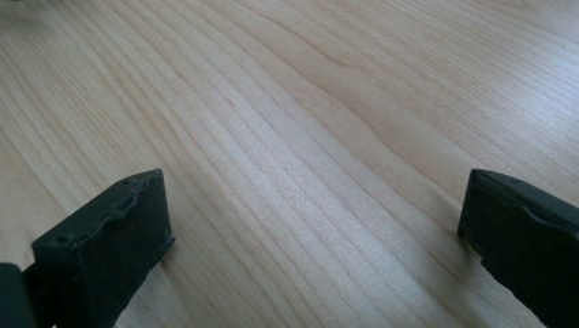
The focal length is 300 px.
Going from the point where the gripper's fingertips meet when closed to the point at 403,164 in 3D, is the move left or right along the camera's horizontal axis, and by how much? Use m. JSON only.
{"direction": "right", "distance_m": 0.032}

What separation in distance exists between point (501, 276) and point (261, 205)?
0.224ft

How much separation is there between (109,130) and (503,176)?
12.9 cm

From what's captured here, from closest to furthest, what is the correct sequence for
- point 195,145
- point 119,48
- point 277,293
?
point 277,293
point 195,145
point 119,48

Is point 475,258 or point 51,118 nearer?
point 475,258

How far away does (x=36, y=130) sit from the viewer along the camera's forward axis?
0.370 ft

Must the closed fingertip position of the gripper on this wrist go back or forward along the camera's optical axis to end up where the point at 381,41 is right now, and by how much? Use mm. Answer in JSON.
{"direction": "forward", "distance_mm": 20}

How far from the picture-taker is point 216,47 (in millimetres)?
132

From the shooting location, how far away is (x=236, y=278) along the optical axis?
0.295 feet

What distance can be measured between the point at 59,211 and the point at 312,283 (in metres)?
0.09

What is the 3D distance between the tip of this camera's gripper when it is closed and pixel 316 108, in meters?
0.03

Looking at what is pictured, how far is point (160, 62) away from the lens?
0.13 metres

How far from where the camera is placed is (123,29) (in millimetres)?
137

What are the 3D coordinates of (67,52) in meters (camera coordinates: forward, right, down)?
(0.130, -0.098, -0.049)

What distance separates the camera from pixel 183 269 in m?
0.09

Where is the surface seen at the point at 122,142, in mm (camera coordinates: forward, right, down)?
(110, -62, -8)

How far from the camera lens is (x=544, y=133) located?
0.11 metres

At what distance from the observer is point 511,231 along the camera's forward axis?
66 millimetres

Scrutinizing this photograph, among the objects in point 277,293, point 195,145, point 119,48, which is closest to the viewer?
point 277,293

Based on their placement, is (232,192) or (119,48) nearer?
(232,192)

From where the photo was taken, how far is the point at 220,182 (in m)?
0.10

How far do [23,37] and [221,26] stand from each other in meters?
0.09

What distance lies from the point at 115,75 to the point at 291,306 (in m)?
0.12

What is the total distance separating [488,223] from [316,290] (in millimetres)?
50

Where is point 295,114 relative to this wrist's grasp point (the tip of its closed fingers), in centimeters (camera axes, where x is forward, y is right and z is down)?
(0.3, -0.6, -2.6)

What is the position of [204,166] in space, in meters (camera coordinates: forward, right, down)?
(0.106, -0.030, 0.001)

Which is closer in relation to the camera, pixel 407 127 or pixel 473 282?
pixel 473 282
